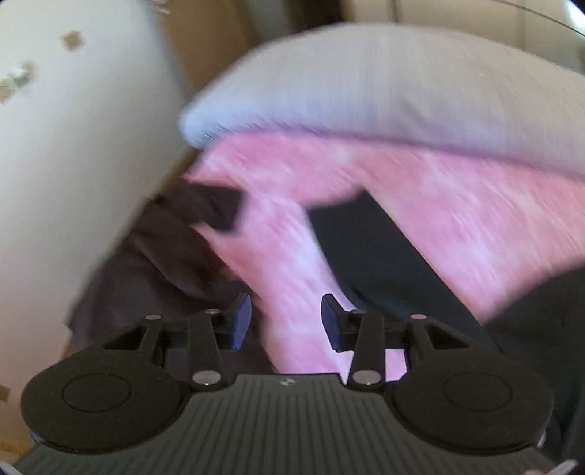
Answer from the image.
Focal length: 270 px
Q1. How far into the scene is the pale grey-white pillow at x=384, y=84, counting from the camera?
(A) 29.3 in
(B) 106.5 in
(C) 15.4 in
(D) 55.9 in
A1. C

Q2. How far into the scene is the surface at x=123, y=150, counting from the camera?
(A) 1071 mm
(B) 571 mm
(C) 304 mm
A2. A

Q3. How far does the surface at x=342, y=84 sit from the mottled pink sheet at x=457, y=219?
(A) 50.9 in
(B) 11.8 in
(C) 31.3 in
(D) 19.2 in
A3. B

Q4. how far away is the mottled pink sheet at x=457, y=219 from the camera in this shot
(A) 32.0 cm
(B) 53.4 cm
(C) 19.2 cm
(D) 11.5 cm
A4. A

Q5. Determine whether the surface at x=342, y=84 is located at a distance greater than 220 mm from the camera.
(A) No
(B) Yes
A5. B

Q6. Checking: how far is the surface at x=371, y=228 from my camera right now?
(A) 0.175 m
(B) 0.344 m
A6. B

